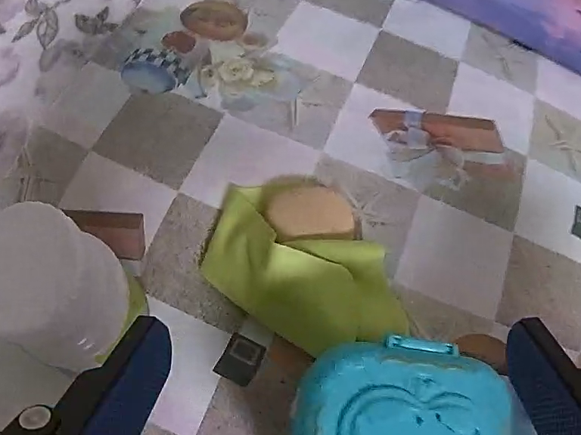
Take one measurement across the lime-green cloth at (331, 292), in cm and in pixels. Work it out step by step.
Real span ≈ 11.3 cm
Endpoints: (215, 230), (406, 332)
Span in the image = √((406 − 215)² + (332 − 230)²) = 217 px
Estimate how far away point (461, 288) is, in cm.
26.1
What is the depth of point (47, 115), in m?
0.265
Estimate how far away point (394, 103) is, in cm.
31.1
